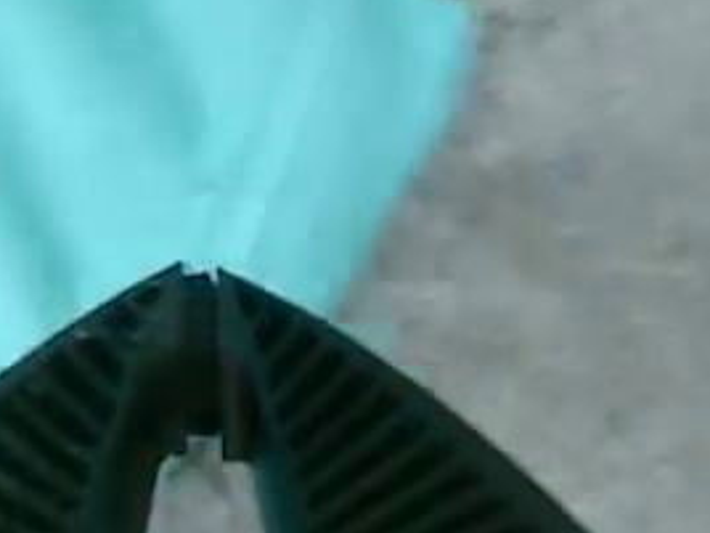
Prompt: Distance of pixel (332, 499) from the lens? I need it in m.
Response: 0.099 metres

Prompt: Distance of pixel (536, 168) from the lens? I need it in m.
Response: 0.178 metres

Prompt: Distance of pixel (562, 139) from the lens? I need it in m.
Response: 0.176 metres

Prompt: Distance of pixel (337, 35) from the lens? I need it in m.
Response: 0.161 metres

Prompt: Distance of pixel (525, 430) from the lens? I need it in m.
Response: 0.199 metres

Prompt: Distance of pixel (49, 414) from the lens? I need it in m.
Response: 0.106 metres

